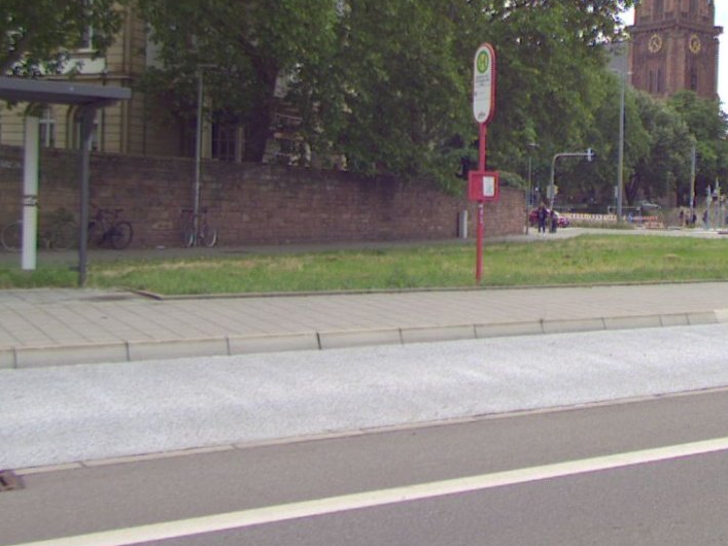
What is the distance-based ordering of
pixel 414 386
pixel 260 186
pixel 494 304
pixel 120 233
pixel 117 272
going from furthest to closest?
pixel 260 186
pixel 120 233
pixel 117 272
pixel 494 304
pixel 414 386

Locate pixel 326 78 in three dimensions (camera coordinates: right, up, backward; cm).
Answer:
(-103, 527, -2869)

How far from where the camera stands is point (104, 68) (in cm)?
4282

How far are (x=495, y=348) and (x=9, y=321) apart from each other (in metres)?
5.06

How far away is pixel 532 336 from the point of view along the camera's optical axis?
469 inches

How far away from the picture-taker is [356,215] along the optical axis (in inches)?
1361

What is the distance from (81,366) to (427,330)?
150 inches

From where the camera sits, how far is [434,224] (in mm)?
40010

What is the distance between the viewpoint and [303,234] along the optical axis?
3176cm

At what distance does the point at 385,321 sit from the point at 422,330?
45 centimetres

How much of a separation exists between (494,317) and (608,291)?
3.80 metres

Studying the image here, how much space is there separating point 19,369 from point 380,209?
2700 cm

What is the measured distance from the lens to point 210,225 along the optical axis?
28.1m

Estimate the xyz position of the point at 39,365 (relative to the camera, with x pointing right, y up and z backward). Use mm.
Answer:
(-2892, -788, -9512)

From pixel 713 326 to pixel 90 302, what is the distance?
790cm

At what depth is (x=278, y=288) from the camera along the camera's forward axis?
46.4 feet

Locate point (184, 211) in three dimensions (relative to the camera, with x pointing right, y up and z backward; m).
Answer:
(-4.67, 1.58, -27.37)

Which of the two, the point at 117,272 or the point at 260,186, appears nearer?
the point at 117,272

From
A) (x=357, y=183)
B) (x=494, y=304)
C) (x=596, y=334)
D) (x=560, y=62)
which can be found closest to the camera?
(x=596, y=334)

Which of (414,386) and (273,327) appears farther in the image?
(273,327)

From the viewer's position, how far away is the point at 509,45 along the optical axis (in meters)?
41.0

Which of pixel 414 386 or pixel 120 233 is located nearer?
pixel 414 386

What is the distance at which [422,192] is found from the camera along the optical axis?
127 feet
